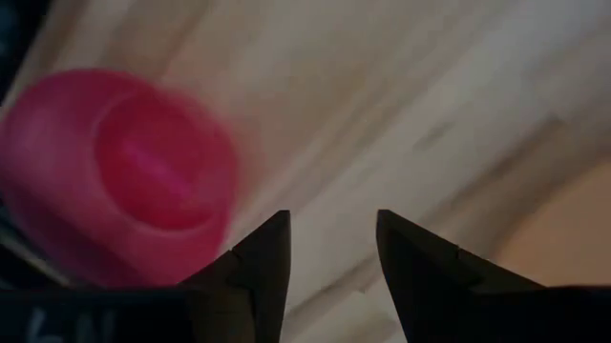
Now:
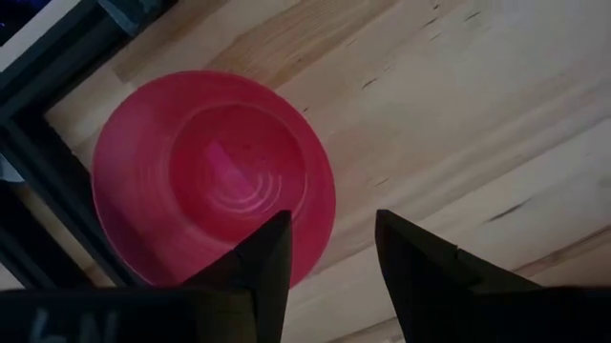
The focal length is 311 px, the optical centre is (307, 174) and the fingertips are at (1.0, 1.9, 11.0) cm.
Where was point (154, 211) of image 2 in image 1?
[95, 214]
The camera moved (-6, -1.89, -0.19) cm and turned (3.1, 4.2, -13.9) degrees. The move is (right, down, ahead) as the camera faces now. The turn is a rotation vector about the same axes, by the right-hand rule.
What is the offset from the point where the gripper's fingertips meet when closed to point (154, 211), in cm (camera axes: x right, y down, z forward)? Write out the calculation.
In image 1: (95, 214)
Lens distortion: small
Without the rotation = (95, 214) rotated by (-3.1, -4.2, 13.9) degrees = (53, 175)
Parallax in x = 53 - 154 = -101 px
Pixels from centre = 53 - 307 = -254 px
Depth = (focal length * move right - pixels from centre * move ahead) / parallax = (311 * (-6) - (-254) * (-0.19)) / (-101) = (-1866 - 48.26) / (-101) = -1914.26 / (-101) = 19.0 cm
Right of the camera ≈ -9.5 cm
Down from the camera ≈ 2.3 cm
Offset = (right, down, depth) - fingertips = (-9.5, 2.3, 19.0) - (1.0, 1.9, 11.0) = (-10.5, 0.4, 8.0) cm
Between the fingers? no
